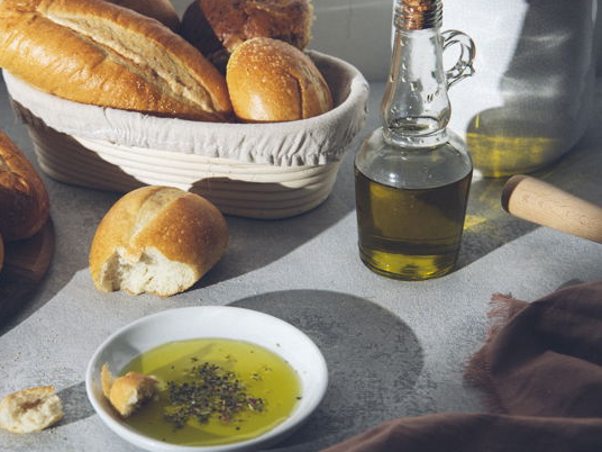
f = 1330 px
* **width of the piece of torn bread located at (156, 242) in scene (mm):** 95
